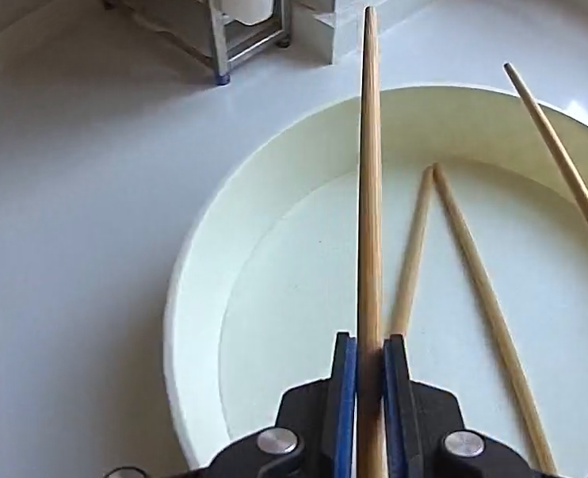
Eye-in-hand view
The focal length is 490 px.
Find the distance between pixel 583,178 and the camera. Use centimeters. Just the number.
27.2
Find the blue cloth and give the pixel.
No blue cloth visible.
Find the white counter. Give the pixel, then the depth in centimeters.
69,203, 33.4 cm
What's the range from the camera to pixel 26,4? Use centimeters. Just the number.
40.6
Order the cream basin @ 204,250 and pixel 517,266 by distance to the camera: which is closest?
cream basin @ 204,250
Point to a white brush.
Not in frame.
